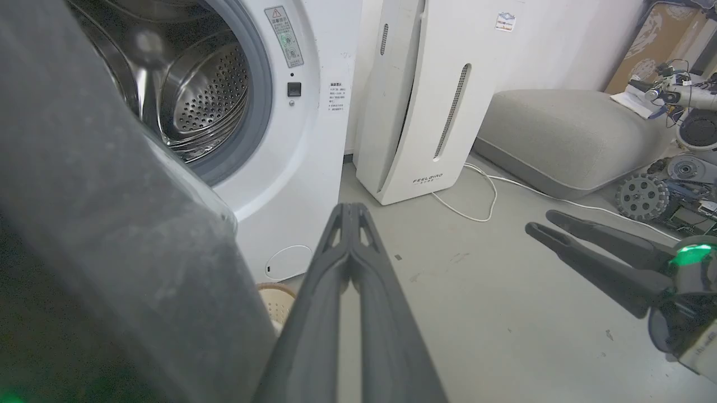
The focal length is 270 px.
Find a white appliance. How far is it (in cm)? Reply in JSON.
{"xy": [444, 41], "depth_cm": 66.8}
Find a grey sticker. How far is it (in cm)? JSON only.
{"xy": [275, 13], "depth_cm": 36.0}
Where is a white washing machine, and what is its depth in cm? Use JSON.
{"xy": [265, 115], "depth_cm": 43.5}
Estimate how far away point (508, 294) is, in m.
0.759
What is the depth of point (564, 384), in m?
0.573
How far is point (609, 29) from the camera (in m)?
1.359
